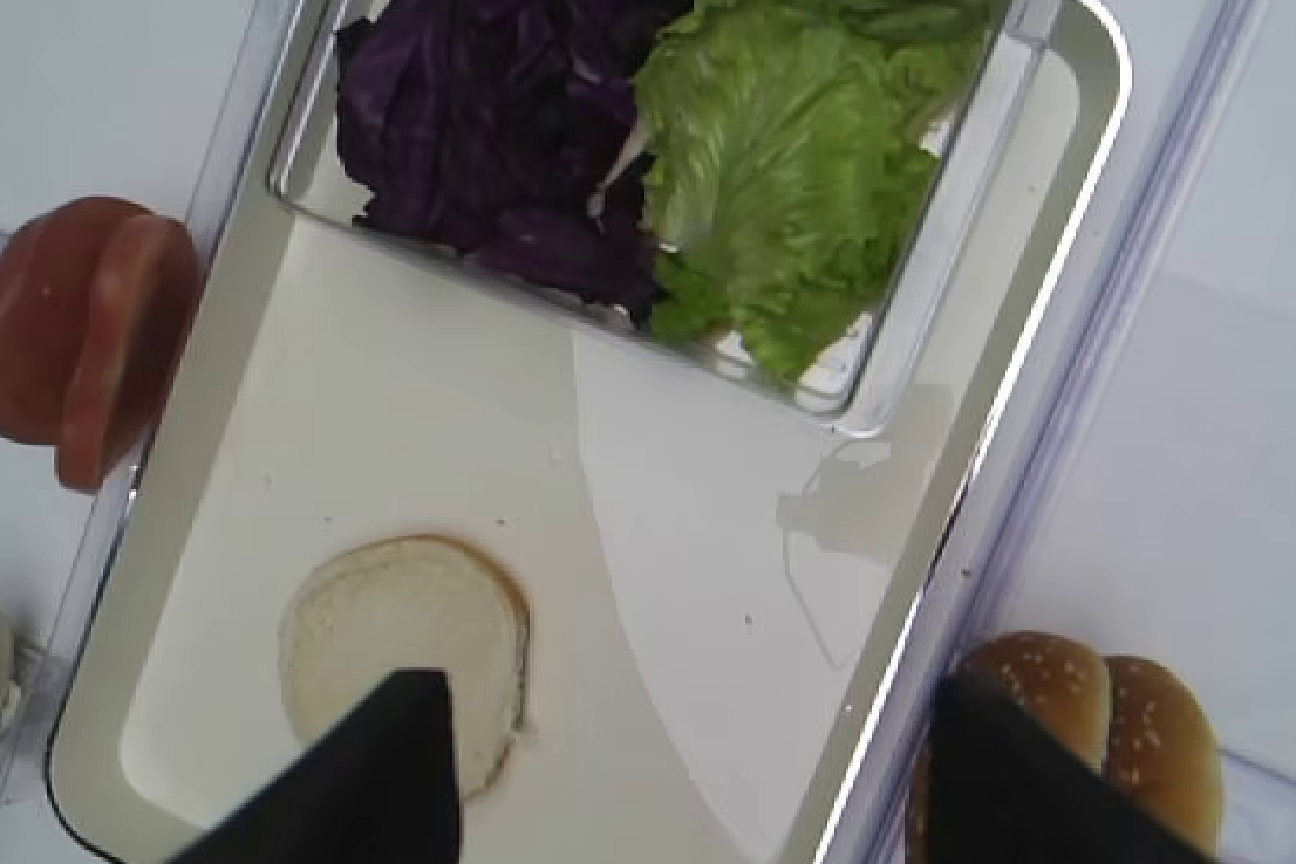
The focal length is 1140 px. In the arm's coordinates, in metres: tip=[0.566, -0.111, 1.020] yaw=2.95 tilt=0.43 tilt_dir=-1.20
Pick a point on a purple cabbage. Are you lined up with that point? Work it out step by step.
Purple cabbage: pixel (483, 104)
Going straight down, the gripper lands at: (872, 539)
Gap right in the image ≈ -0.116 m
Gap up in the image ≈ 0.132 m
Image right, in the arm's axes = (cos(yaw), sin(yaw)) = (cos(2.95), sin(2.95)) = (-0.982, 0.190)
Image up, in the arm's axes = (-sin(yaw), cos(yaw)) = (-0.190, -0.982)
Move = gap right * image right + gap up * image up = -0.116 * (-0.982, 0.190) + 0.132 * (-0.190, -0.982) = (0.089, -0.152) m
Target = tip + move = (0.566, -0.111) + (0.089, -0.152) = (0.655, -0.263) m
Distance to move = sqrt(0.089^2 + (-0.152)^2) = 0.176 m
Lined up (within 0.02 m)? 0.176 >= 0.02, so no
